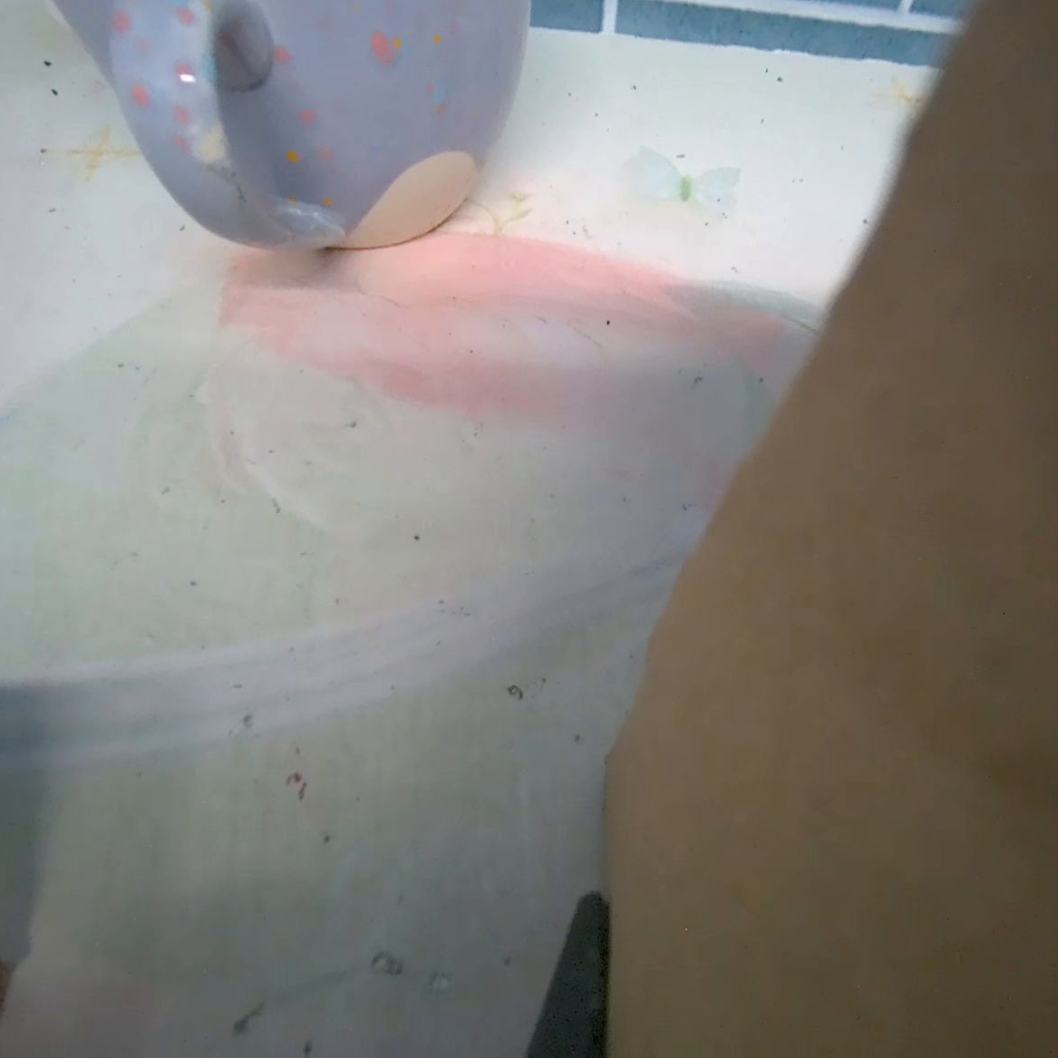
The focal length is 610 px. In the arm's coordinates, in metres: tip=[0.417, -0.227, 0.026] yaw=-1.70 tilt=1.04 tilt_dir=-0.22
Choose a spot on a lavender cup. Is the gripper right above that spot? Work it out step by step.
Lavender cup: at (338, 93)
Going straight down, the gripper lands at: (600, 926)
Gap right in the image ≈ -0.065 m
Gap up in the image ≈ 0.147 m
Image right, in the arm's axes = (cos(yaw), sin(yaw)) = (cos(-1.70), sin(-1.70)) = (-0.129, -0.992)
Image up, in the arm's axes = (-sin(yaw), cos(yaw)) = (0.992, -0.129)
Move = gap right × image right + gap up × image up = -0.065 × (-0.129, -0.992) + 0.147 × (0.992, -0.129) = (0.154, 0.046) m
Target = tip + move = (0.417, -0.227) + (0.154, 0.046) = (0.571, -0.181) m
Distance to move = √(0.154² + 0.046²) = 0.161 m
Lined up (within 0.02 m)? 0.161 ≥ 0.02, so no
